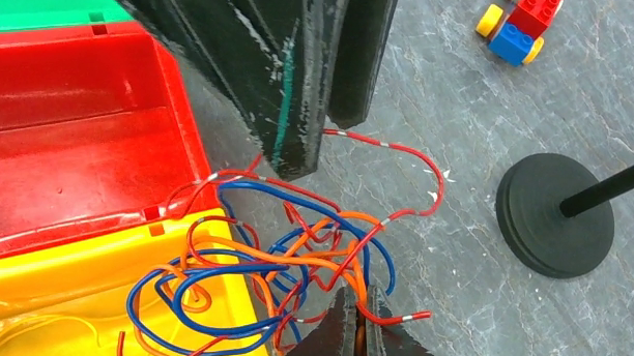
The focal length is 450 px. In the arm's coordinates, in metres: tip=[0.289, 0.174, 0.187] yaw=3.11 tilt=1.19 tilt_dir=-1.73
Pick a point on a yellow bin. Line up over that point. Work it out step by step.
Yellow bin: at (37, 300)
Going straight down, the gripper lands at: (287, 338)
Offset right in the image ≈ -0.145 m
Offset up in the image ≈ 0.015 m
Image right, in the arm's axes = (cos(yaw), sin(yaw)) = (cos(3.11), sin(3.11)) = (-1.000, 0.032)
Image up, in the arm's axes = (-sin(yaw), cos(yaw)) = (-0.032, -1.000)
Move = offset right × image right + offset up × image up = -0.145 × (-1.000, 0.032) + 0.015 × (-0.032, -1.000) = (0.145, -0.020) m
Target = tip + move = (0.289, 0.174) + (0.145, -0.020) = (0.434, 0.154) m
Distance to move = √(0.145² + (-0.020)²) = 0.146 m
Already lined up (within 0.02 m)? 0.146 ≥ 0.02, so no
